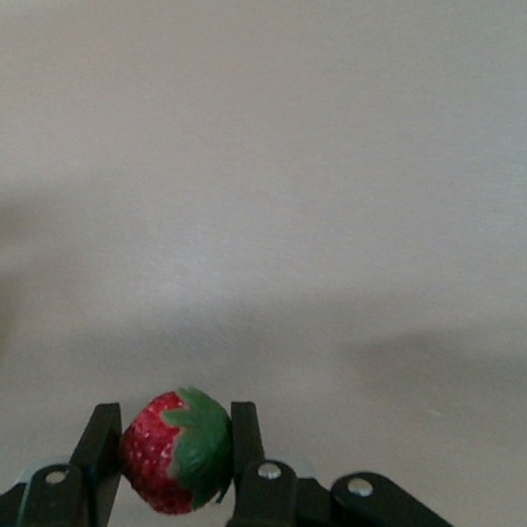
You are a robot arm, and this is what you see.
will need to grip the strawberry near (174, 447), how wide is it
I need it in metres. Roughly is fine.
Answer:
0.03 m
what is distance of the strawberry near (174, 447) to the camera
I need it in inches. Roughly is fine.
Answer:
5 in
